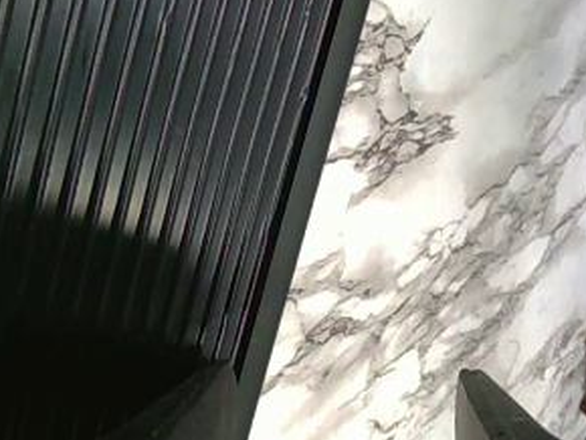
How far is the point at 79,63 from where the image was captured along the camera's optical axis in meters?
0.113

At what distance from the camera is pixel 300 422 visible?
30.5cm

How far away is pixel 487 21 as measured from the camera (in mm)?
329

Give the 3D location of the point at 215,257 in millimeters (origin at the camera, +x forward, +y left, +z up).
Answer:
(143, 14, -7)

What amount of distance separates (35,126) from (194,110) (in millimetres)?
28

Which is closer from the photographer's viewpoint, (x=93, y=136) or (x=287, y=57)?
(x=93, y=136)

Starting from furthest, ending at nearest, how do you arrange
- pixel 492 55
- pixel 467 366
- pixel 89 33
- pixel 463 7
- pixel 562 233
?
1. pixel 562 233
2. pixel 467 366
3. pixel 492 55
4. pixel 463 7
5. pixel 89 33

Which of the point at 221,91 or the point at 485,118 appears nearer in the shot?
the point at 221,91

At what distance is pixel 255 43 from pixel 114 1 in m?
0.028

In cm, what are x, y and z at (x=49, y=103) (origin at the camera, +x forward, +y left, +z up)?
(11.2, 3.2, 1.5)

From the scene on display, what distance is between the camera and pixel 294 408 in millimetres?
299

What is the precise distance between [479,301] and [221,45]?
12.09 inches

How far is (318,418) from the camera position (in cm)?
31.4

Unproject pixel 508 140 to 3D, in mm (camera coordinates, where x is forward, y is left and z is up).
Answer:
(378, -104, 38)

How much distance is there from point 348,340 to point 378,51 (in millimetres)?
113

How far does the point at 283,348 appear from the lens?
0.925ft

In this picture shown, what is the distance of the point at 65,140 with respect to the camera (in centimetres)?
11.4

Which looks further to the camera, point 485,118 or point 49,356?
point 485,118

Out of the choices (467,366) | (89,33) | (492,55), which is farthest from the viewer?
(467,366)

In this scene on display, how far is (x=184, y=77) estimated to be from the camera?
0.127 m

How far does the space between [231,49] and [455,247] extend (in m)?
0.253

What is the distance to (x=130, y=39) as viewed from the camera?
119mm
